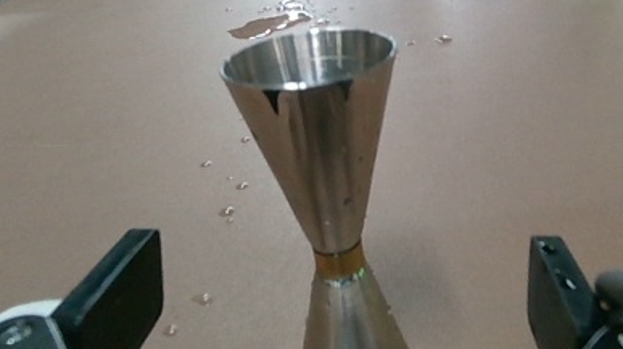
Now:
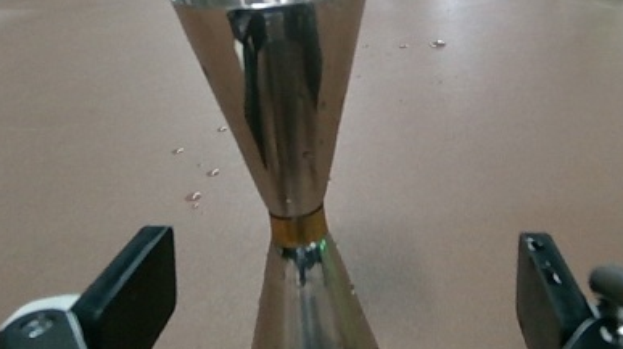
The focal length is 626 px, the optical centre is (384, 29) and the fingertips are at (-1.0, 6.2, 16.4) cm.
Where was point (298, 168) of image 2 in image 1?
[339, 213]
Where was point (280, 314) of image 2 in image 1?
[327, 336]
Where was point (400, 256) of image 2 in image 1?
[424, 265]
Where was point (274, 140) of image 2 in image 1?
[317, 192]
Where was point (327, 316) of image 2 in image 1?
[368, 336]
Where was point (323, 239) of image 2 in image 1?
[361, 268]
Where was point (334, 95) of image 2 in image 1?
[369, 151]
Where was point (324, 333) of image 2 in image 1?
out of view
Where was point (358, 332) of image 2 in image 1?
[395, 347]
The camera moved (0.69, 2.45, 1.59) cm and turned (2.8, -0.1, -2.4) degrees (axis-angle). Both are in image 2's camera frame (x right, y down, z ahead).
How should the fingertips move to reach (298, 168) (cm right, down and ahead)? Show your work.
In image 1: (339, 213)
Lens distortion: small
Without the rotation = (339, 213) rotated by (-2.8, 0.1, 2.4) degrees = (331, 245)
Disparity in y = 245 - 168 = 77 px
Pixels from centre = 245 - 29 = 216 px
Depth = (focal length × move down - pixels from centre × move ahead) / disparity = (626 × 2.45 - 216 × 1.59) / 77 = (1533.7 - 343.44) / 77 = 1190.26 / 77 = 15.5 cm
Right of the camera = (x - centre x) × depth / focal length = (298 - 384) × 15.5 / 626 = -2.1 cm
Down from the camera = (y - centre y) × depth / focal length = (168 - 29) × 15.5 / 626 = 3.4 cm
Offset = (right, down, depth) - fingertips = (-2.1, 3.4, 15.5) - (-1.0, 6.2, 16.4) = (-1.1, -2.8, -0.9) cm
Between the fingers? no
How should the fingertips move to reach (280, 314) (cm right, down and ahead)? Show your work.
In image 1: (327, 336)
Lens distortion: small
Without the rotation = (327, 336) rotated by (-2.8, 0.1, 2.4) degrees = (313, 372)
Disparity in y = 372 - 314 = 58 px
Pixels from centre = 372 - 29 = 343 px
Depth = (focal length × move down - pixels from centre × move ahead) / disparity = (626 × 2.45 - 343 × 1.59) / 58 = (1533.7 - 545.37) / 58 = 988.33 / 58 = 17.0 cm
Right of the camera = (x - centre x) × depth / focal length = (280 - 384) × 17.0 / 626 = -2.8 cm
Down from the camera = (y - centre y) × depth / focal length = (314 - 29) × 17.0 / 626 = 7.7 cm
Offset = (right, down, depth) - fingertips = (-2.8, 7.7, 17.0) - (-1.0, 6.2, 16.4) = (-1.8, 1.5, 0.6) cm
Between the fingers? maybe
